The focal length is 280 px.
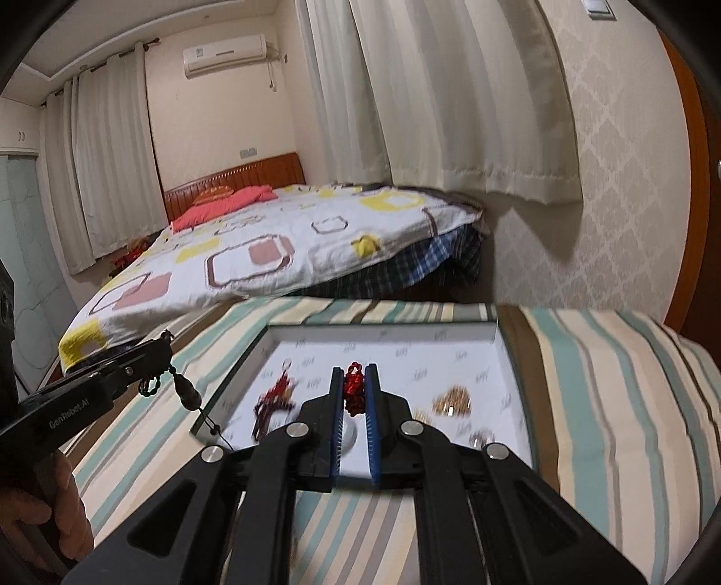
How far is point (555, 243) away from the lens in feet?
2.12

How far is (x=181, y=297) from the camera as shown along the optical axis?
0.61m

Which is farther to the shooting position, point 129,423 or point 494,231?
point 494,231

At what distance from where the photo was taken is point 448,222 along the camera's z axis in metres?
0.83

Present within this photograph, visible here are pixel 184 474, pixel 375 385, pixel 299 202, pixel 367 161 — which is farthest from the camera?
pixel 299 202

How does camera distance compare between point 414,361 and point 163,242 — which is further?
point 163,242

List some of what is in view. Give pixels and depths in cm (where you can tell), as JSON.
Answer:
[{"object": "red bead ornament", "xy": [354, 389]}, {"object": "shallow white box", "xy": [491, 338], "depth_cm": 32.9}, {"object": "striped cloth", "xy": [609, 405]}]

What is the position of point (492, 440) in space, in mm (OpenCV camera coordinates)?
(132, 125, 216)

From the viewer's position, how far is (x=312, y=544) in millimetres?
160

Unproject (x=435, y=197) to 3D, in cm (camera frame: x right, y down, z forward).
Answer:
(31.8, -42.8, 97.3)

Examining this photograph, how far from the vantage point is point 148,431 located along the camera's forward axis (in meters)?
0.27

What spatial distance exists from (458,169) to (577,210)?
40.0cm

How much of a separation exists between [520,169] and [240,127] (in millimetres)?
2572

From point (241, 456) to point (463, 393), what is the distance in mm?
260

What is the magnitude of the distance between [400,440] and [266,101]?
303.0 centimetres

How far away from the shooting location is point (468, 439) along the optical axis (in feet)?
0.73

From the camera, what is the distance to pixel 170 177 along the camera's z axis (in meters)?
1.98

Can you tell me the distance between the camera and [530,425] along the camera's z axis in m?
0.19
